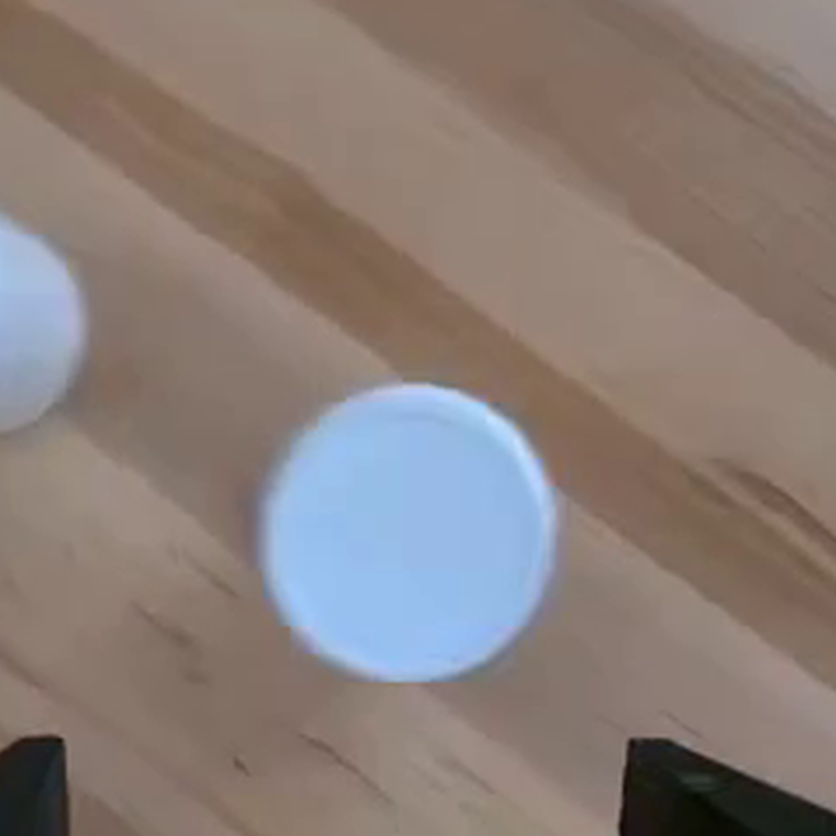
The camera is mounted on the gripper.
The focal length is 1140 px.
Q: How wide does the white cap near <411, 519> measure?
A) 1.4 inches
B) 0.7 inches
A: A) 1.4 inches
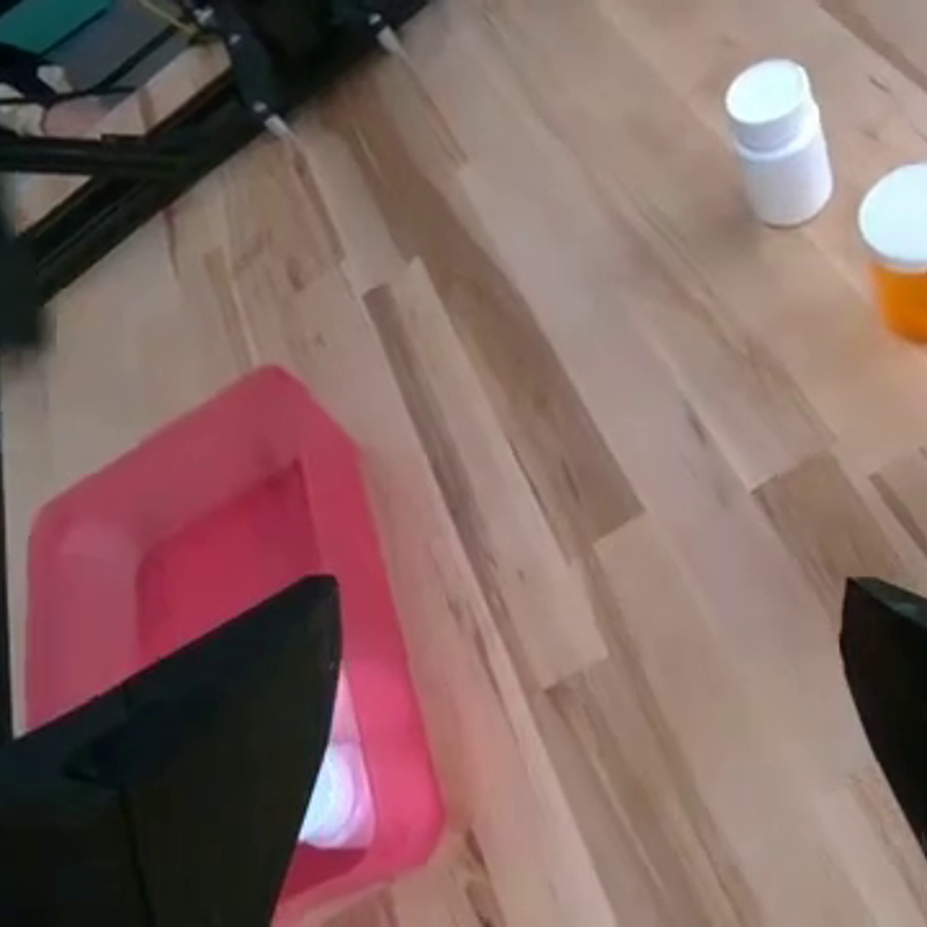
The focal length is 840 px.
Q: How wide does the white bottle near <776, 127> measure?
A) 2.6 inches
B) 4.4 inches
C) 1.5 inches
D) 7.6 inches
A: C) 1.5 inches
